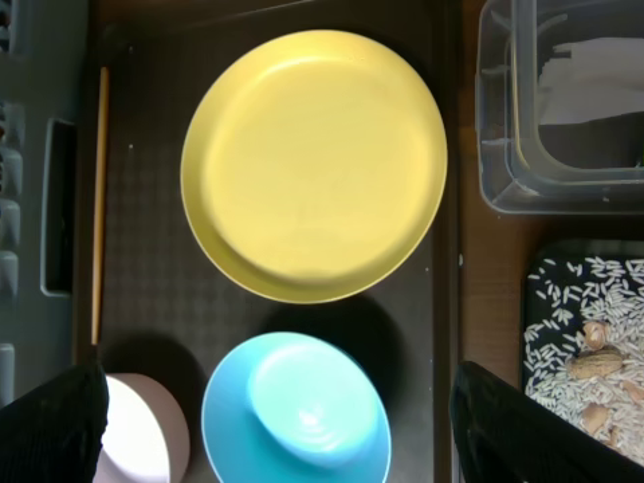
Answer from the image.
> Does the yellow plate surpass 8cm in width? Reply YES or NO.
YES
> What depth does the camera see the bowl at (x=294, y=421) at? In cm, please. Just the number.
30.3
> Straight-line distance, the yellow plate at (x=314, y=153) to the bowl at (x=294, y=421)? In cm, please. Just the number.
18.8
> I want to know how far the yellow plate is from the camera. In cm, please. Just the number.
30.6
